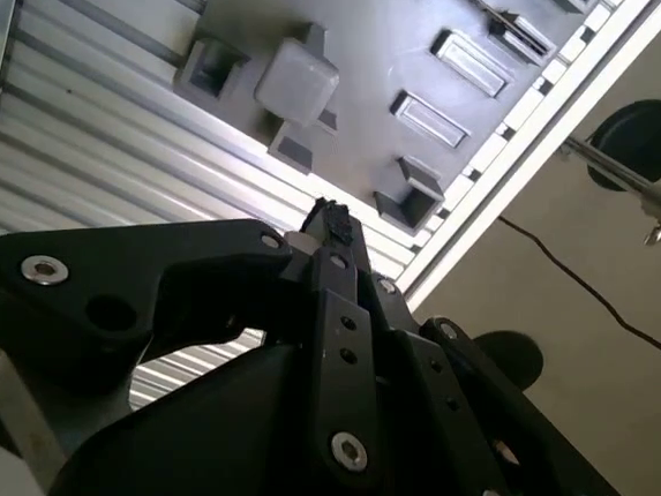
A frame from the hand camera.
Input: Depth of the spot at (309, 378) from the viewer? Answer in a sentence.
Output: The camera's distance to the spot at (309, 378) comes out to 0.07 m.
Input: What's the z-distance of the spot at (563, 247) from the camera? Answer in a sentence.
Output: The depth at the spot at (563, 247) is 1.35 m.
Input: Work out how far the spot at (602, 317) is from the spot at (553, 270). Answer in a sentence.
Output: The spot at (553, 270) lies at a distance from the spot at (602, 317) of about 0.29 m.
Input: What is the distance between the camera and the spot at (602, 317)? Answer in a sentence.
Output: The spot at (602, 317) lies at roughly 1.50 m from the camera.
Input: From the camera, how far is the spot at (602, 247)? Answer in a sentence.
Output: The z-distance from the camera to the spot at (602, 247) is 1.35 m.
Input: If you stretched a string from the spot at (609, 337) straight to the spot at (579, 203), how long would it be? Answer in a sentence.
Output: The 3D distance between the spot at (609, 337) and the spot at (579, 203) comes to 0.56 m.
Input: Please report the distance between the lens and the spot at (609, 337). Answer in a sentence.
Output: Judging by eye, the spot at (609, 337) is 1.55 m from the camera.
